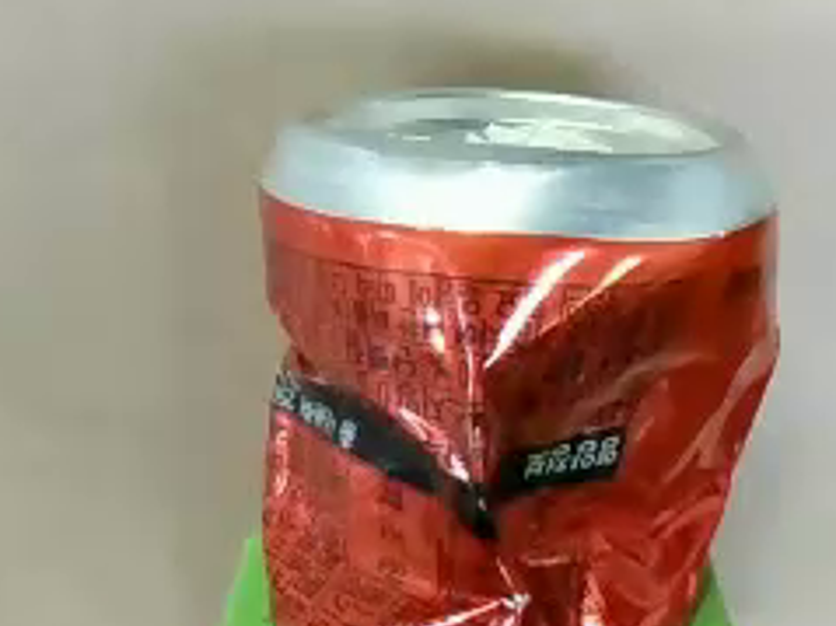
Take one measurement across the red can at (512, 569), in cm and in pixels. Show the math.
Actual size ≈ 4.2 cm
Edge pixels: (271, 572), (701, 567)
Size in the image = √((701 − 271)² + (572 − 567)²) = 430 px
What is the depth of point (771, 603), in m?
0.170
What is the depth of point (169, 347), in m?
0.156
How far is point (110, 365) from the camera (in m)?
0.157
